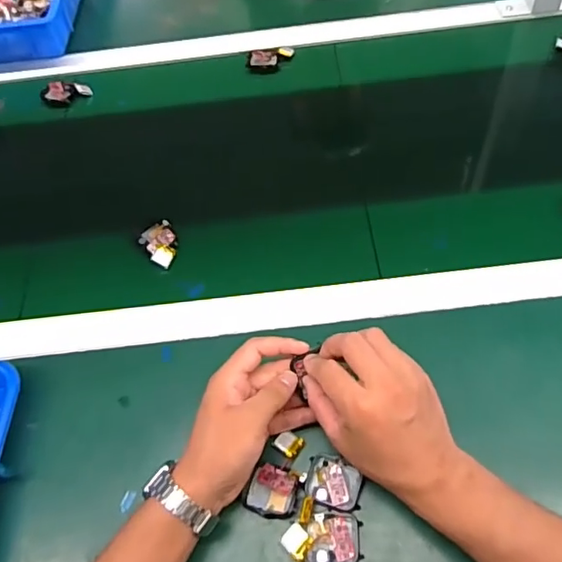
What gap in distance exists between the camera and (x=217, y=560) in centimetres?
41.4

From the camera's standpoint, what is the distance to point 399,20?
2.406ft

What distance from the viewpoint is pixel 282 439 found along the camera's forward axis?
1.479 feet

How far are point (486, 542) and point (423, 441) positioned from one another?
0.245ft

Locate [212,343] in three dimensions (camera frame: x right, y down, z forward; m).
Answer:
(-0.066, 0.061, 0.523)

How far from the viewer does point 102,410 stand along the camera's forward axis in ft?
1.609

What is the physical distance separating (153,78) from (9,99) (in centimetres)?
19.8

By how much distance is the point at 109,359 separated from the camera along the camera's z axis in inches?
19.95

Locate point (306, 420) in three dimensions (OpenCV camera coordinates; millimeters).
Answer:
(21, 115, 442)

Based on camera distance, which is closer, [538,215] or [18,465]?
[18,465]

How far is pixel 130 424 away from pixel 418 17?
648mm

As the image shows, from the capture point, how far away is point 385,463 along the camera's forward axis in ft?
1.209

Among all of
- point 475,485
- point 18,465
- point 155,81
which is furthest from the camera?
point 155,81

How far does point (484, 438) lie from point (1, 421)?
0.414 meters

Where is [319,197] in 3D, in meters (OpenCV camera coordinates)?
(0.088, -0.187, 1.185)

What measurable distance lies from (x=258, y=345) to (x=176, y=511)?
132mm

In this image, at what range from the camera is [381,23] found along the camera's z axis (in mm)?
737

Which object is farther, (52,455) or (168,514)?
(52,455)

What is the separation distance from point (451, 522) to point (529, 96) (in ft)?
2.164

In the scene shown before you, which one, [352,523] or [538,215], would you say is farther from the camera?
[538,215]

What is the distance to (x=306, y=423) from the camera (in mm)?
442

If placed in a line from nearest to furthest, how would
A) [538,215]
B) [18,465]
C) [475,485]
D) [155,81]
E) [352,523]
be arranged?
[475,485] → [352,523] → [18,465] → [538,215] → [155,81]

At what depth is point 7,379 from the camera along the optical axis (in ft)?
1.582
